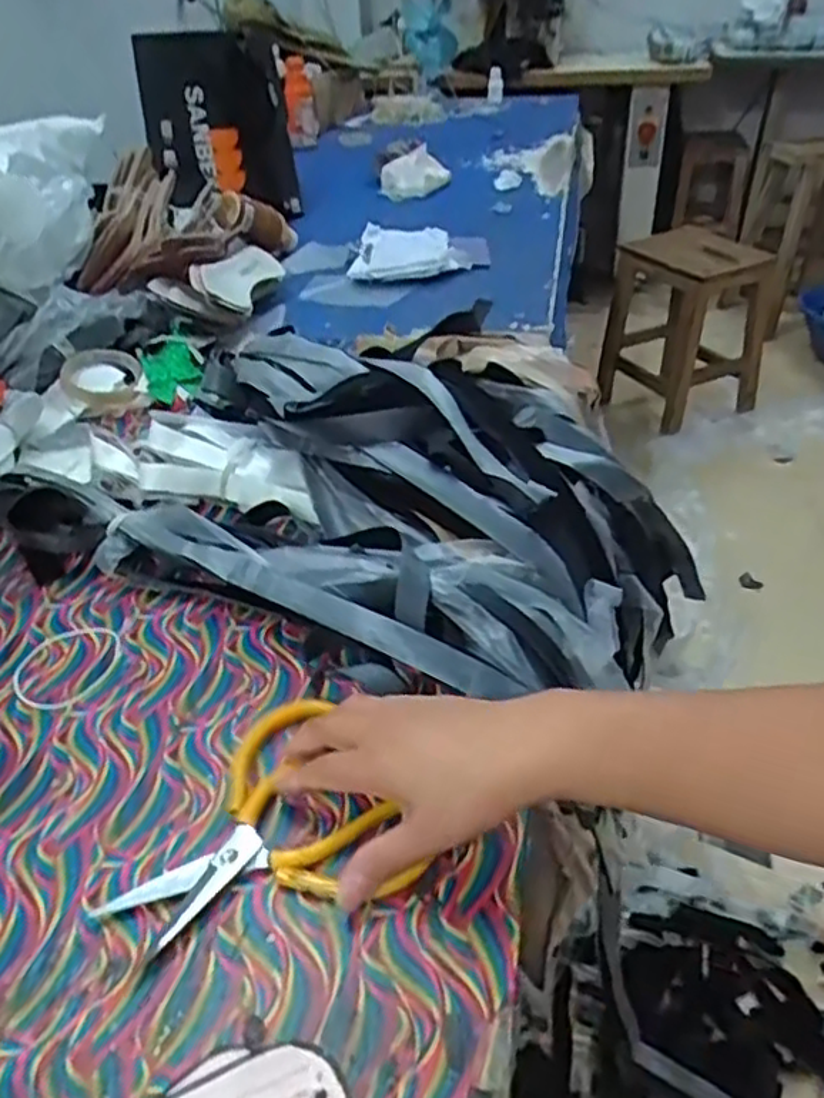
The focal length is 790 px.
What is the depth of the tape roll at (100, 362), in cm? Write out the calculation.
Edge pixels: (59, 376), (142, 376)
Actual span ≈ 9.7 cm
Span in pixels = 142 - 59 = 83 px
Depth = focal length * actual span / span in pixels = 790 * 9.7 / 83 = 92.3 cm
